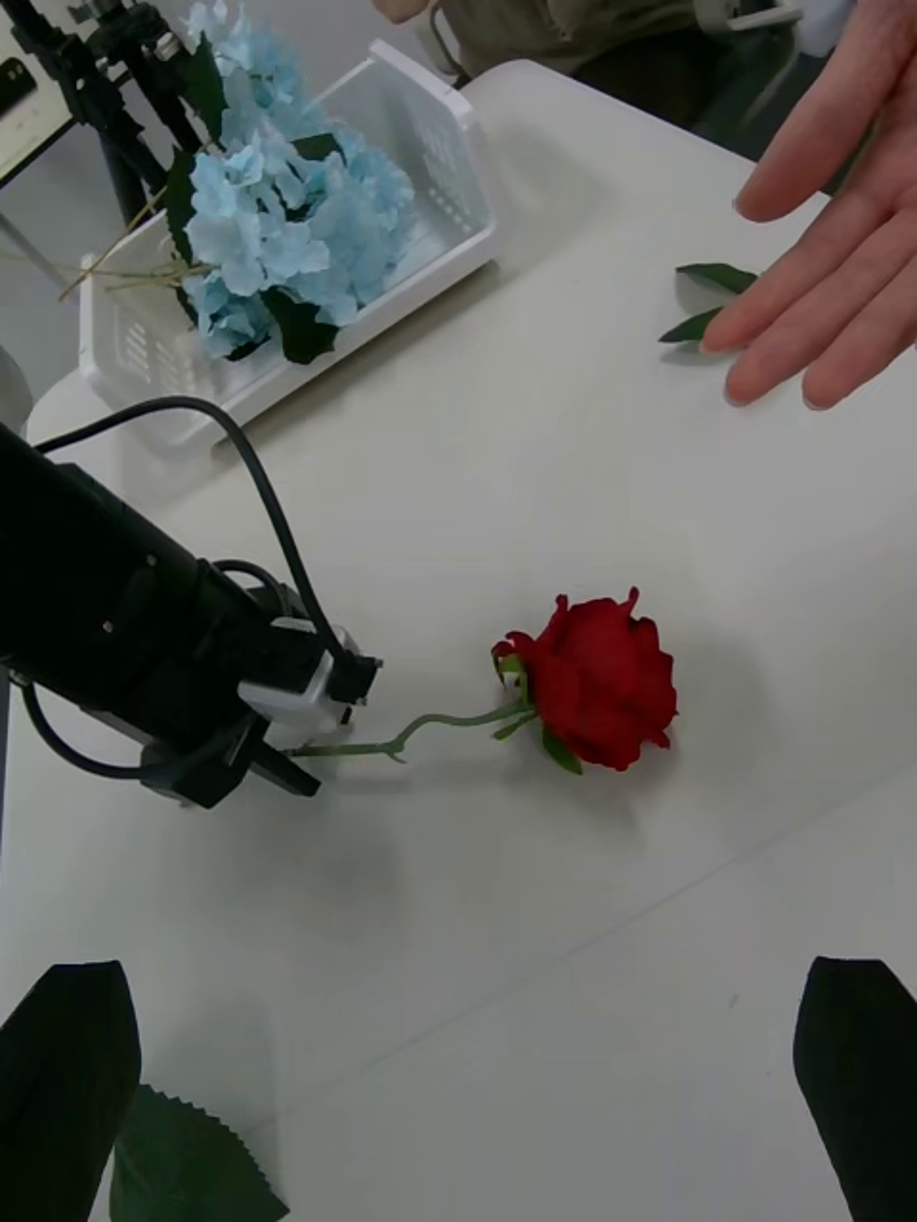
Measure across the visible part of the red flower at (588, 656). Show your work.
Physical size ≈ 7.1 cm
Endpoints: (555, 611), (650, 741)
Size in pixels = √((650 - 555)² + (741 - 611)²) = 161 px
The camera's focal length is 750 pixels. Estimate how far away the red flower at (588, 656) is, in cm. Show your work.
Distance from the camera = focal length × physical size / size in pixels = 750 × 7.1 / 161 = 33.1 cm
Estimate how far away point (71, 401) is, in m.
0.894
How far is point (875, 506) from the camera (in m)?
0.374
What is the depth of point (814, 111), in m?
0.222
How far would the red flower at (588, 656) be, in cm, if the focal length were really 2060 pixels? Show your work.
Distance from the camera = focal length × physical size / size in pixels = 2060 × 7.1 / 161 = 90.8 cm
